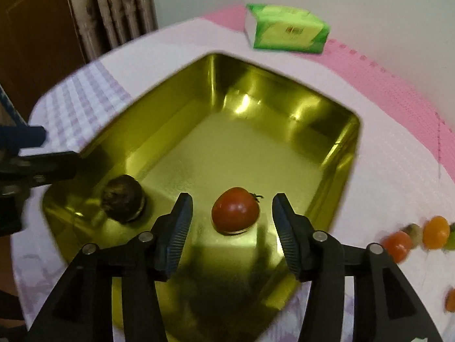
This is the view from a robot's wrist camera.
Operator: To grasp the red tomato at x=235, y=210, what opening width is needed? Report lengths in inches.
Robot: around 1.3 inches
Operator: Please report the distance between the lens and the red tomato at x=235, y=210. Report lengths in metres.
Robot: around 0.126 metres
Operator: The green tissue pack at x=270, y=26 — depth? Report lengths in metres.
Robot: around 0.265 metres
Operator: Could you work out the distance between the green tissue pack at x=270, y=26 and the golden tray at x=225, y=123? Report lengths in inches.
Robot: around 7.3 inches
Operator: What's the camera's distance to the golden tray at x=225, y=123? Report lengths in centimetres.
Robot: around 20.1 centimetres
